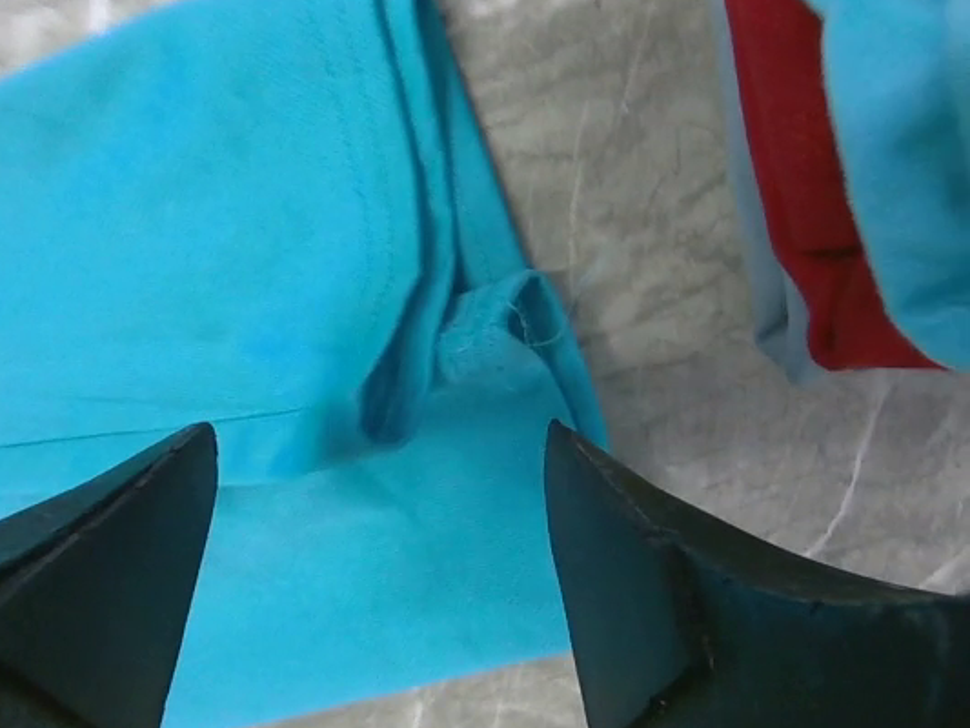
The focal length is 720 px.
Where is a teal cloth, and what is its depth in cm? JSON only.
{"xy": [228, 213], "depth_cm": 20.5}
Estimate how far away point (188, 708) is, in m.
0.235
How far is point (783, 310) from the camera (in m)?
0.168
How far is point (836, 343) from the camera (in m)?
0.119
